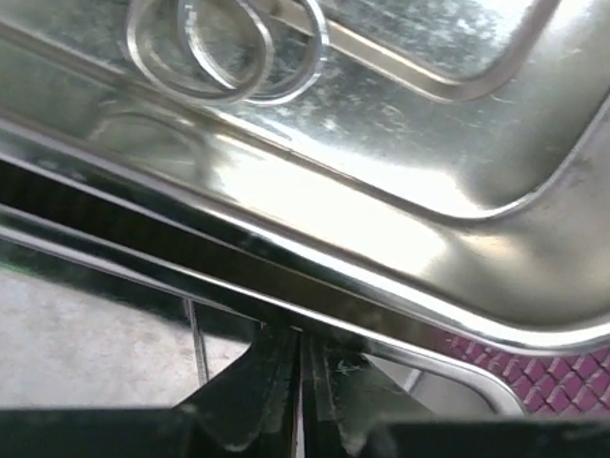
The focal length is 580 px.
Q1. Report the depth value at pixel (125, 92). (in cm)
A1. 11.8 centimetres

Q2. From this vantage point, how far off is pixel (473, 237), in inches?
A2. 5.4 inches

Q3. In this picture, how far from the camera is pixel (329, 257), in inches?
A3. 3.8 inches

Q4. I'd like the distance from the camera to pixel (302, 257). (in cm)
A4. 9.5 centimetres

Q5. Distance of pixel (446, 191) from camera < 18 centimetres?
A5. yes

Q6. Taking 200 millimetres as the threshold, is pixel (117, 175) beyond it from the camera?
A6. no

